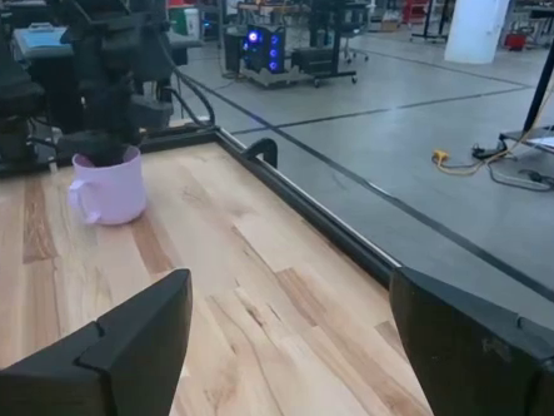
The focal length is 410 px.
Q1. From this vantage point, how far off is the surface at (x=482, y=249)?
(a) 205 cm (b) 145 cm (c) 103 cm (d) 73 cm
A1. a

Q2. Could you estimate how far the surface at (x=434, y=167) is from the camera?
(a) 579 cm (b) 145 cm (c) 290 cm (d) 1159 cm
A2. c

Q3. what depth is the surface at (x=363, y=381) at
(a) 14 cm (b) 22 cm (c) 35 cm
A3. c

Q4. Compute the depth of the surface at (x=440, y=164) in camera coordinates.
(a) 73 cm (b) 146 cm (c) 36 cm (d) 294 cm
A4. d

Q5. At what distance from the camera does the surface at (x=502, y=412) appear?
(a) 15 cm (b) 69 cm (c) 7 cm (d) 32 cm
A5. c

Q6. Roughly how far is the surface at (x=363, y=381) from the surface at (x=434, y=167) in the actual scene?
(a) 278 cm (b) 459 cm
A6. a

